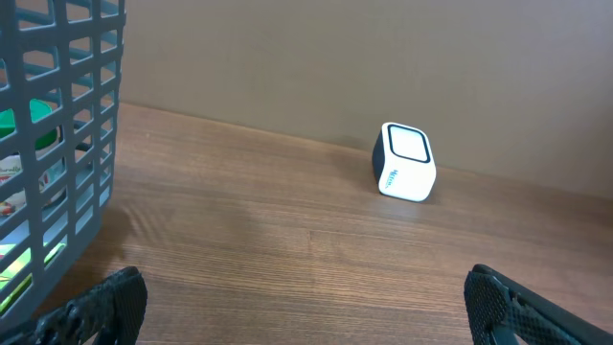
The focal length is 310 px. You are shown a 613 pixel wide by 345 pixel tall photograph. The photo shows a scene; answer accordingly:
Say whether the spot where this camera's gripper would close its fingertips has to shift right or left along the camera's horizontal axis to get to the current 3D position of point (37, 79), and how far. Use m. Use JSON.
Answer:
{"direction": "left", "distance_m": 0.129}

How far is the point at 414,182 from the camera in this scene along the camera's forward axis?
50.6 cm

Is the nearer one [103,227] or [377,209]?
[103,227]

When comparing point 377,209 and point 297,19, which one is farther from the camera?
point 297,19

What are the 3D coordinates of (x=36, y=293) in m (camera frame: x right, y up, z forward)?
(-0.183, -0.081, 0.207)

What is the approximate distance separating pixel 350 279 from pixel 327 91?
1.234ft

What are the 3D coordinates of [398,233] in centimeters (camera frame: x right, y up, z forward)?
(12.7, -8.4, 43.6)

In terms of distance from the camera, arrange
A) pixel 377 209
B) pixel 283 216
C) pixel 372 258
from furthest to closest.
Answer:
pixel 377 209 → pixel 283 216 → pixel 372 258

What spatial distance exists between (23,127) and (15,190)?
32 mm

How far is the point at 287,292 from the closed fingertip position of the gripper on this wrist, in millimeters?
228

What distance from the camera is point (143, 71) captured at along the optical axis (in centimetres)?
55.9

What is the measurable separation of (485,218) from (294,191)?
0.34 m

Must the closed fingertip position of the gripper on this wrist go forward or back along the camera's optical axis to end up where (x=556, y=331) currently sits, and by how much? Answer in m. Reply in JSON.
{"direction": "back", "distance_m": 0.032}

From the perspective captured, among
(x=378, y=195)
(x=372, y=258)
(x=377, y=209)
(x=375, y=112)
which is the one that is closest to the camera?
(x=372, y=258)

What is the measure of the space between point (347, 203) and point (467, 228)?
202mm

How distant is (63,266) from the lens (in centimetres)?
24.8

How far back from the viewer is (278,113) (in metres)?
0.62

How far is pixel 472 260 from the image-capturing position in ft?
1.39

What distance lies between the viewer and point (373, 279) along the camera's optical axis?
13.75 inches

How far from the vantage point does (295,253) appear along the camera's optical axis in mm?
355

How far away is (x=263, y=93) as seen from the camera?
0.59 metres

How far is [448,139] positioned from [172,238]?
578mm

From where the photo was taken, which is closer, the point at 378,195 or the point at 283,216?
the point at 283,216

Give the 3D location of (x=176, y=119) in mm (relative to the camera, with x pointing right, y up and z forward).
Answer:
(-245, 101, 578)

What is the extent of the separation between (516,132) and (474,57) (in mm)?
212

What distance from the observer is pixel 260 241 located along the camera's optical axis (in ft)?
1.18

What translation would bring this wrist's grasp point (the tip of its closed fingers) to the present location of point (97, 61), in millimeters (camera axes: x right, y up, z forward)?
(-139, 108, 108)
